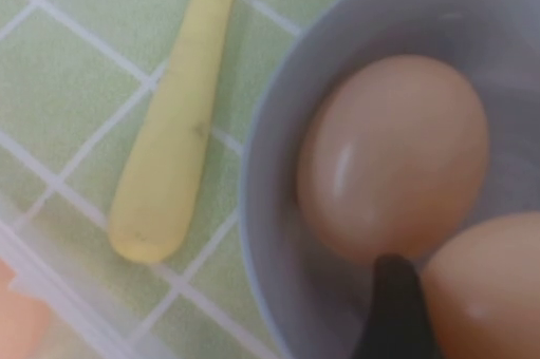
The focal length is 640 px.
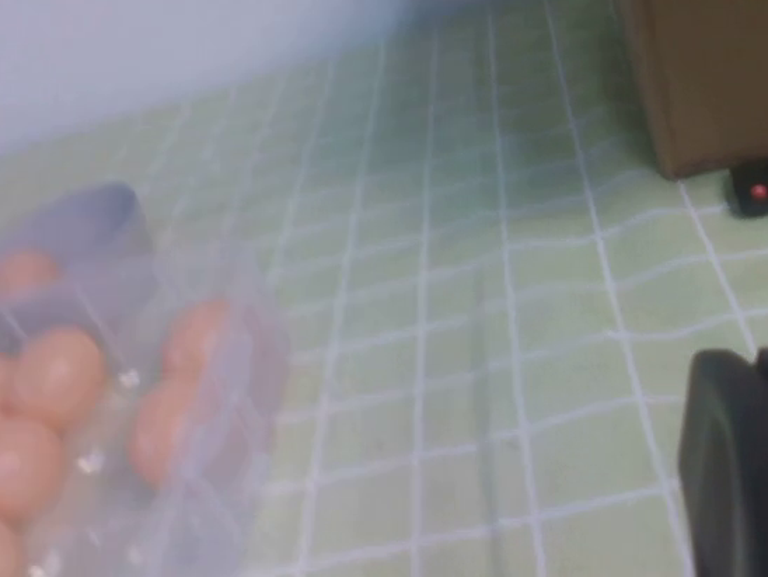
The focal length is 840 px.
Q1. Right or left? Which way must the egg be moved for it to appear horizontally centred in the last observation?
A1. Right

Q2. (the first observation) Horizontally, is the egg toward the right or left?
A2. Right

